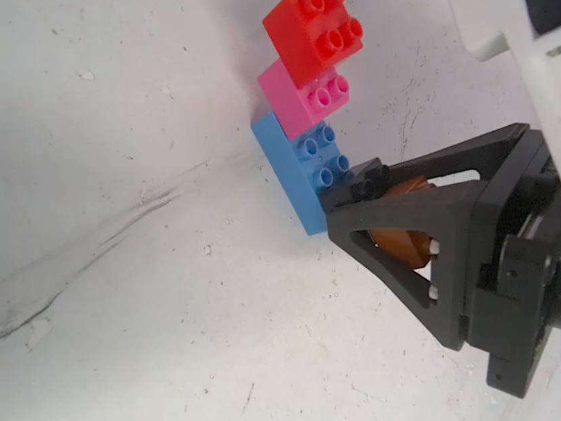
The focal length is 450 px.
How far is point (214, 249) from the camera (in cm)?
21.1
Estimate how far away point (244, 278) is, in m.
0.218
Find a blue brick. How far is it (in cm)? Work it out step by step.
Pixel: (307, 161)
Edges: (280, 181), (338, 150)
Size in the image = √((338 − 280)² + (181 − 150)²) = 66 px
Physical size ≈ 3.5 cm
Distance = focal length × physical size / size in the image = 450 × 3.5 / 66 = 23.9 cm
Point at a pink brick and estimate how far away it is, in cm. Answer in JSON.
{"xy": [307, 105], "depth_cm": 21.4}
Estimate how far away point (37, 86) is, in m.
0.173
